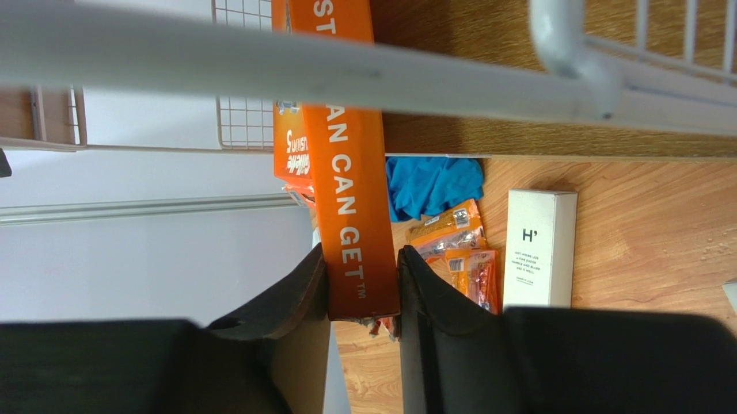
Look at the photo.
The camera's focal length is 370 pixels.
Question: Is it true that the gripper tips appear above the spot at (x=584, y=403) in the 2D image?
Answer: yes

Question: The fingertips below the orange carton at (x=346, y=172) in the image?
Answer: yes

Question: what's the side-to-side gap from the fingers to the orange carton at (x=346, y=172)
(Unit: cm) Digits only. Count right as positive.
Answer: -0.5

